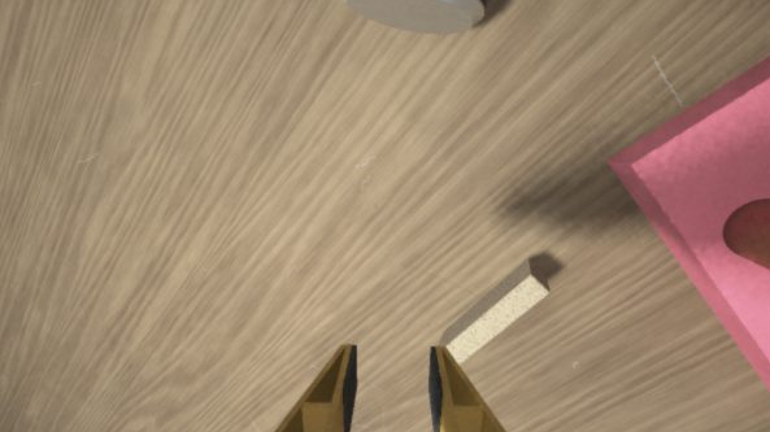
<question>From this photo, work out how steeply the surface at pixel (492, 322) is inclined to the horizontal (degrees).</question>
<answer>0 deg</answer>
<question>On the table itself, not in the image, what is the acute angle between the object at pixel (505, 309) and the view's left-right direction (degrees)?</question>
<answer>50 deg</answer>
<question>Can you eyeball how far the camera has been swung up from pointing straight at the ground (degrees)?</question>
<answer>22 deg</answer>
